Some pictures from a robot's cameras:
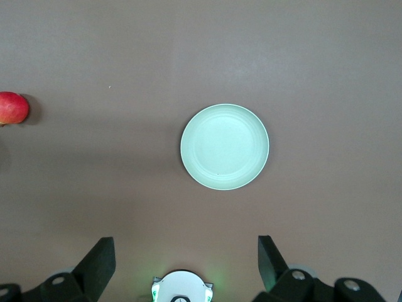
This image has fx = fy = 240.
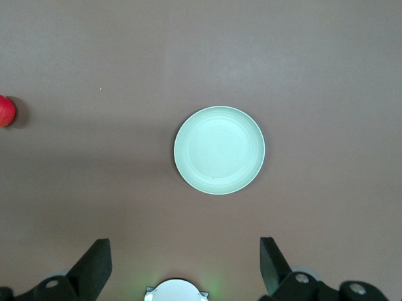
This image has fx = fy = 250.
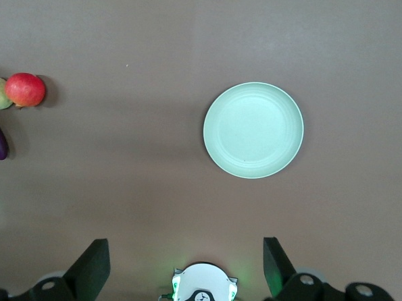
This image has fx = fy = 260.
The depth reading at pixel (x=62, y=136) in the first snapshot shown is 64.7 cm.
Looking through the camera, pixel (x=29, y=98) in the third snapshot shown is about 61.1 cm away.
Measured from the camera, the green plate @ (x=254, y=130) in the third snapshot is 61.2 cm away.
